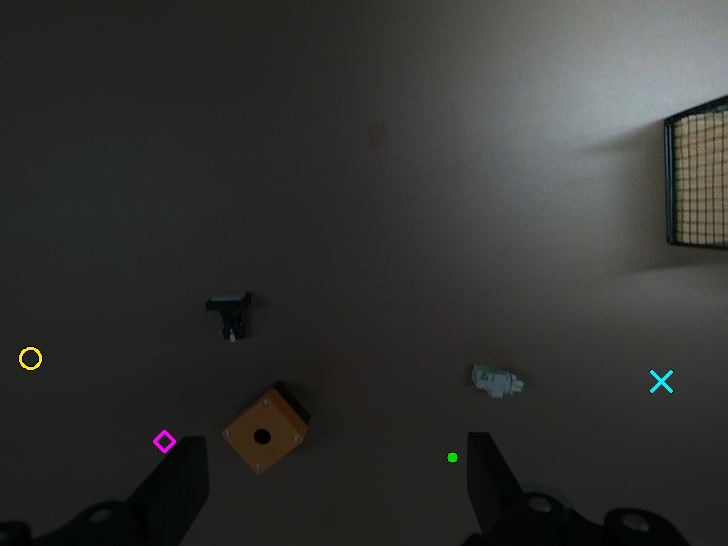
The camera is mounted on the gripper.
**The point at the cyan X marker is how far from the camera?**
around 57.3 cm

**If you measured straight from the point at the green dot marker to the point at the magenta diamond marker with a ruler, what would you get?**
around 39.9 cm

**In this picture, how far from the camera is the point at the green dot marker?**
around 59.8 cm

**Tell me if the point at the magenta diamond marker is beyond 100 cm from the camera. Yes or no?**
no

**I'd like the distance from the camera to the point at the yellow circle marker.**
around 60.0 cm

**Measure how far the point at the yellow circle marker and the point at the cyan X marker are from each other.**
around 84.9 cm

